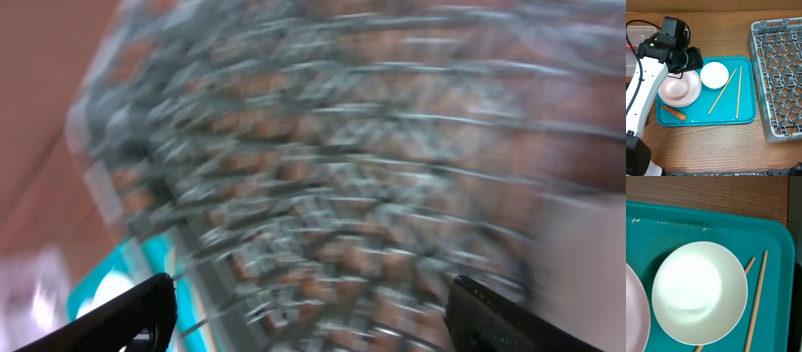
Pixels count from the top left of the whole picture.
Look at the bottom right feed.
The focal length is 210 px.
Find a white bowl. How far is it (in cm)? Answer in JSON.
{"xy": [699, 292], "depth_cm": 28.6}
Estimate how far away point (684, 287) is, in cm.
27.8
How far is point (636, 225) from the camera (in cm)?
25.2
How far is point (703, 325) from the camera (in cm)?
27.7
